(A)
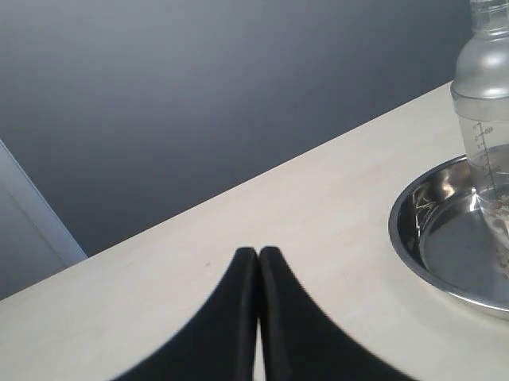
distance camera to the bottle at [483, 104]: 29 cm
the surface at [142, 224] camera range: 104 cm
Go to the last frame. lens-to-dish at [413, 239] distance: 41 cm
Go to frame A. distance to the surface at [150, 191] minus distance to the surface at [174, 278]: 47 cm
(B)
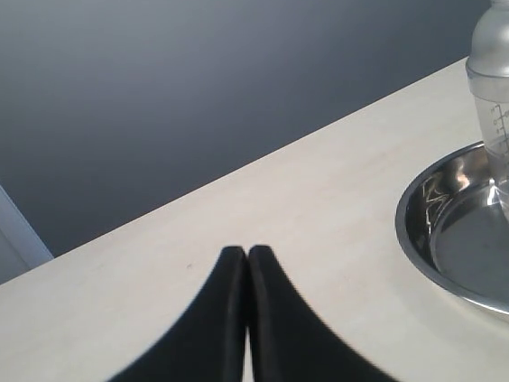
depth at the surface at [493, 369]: 30 cm
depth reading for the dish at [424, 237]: 42 cm
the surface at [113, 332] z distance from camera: 48 cm
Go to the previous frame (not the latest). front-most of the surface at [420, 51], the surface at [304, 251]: the surface at [304, 251]
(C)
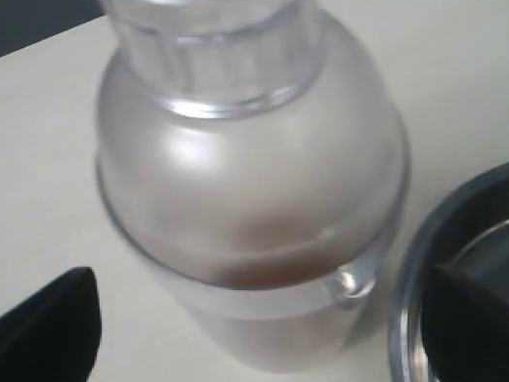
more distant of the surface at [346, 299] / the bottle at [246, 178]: the bottle at [246, 178]
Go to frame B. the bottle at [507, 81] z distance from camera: 29 cm
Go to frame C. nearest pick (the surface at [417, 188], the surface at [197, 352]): the surface at [197, 352]
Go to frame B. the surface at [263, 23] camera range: 90 cm
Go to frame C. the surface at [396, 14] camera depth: 38 cm
